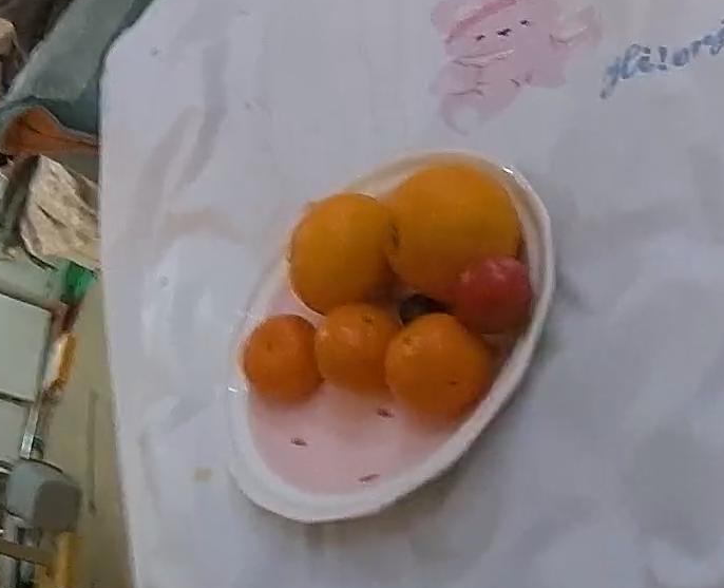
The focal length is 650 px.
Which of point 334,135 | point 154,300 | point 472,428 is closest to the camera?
point 472,428

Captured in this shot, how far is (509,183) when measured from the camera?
29.1cm

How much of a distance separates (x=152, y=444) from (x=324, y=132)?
0.236 metres

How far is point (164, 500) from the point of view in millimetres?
362

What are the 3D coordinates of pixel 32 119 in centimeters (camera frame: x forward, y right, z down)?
(55.1, -31.2, -18.2)

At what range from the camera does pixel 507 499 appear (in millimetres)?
229

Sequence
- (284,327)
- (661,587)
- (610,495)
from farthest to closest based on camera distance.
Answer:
(284,327) → (610,495) → (661,587)

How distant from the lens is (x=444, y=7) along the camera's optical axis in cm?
43.1

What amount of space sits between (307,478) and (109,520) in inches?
61.14

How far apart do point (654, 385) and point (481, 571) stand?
94mm

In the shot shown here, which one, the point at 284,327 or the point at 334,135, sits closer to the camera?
the point at 284,327

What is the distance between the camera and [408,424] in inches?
11.31

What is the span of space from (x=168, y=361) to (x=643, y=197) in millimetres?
315

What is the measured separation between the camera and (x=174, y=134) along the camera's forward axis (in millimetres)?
548

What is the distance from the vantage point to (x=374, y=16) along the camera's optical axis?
482mm

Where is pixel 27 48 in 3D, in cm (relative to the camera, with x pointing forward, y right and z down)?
(83.0, -49.5, -39.2)

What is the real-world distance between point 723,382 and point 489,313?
0.093 m

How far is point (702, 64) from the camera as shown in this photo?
253mm

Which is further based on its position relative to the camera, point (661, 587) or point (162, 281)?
point (162, 281)

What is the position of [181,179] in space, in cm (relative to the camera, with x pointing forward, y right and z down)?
(52.2, -14.9, -9.9)

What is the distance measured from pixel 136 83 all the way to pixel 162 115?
0.058 m

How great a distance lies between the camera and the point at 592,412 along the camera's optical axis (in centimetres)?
21.9

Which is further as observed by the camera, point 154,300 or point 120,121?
point 120,121
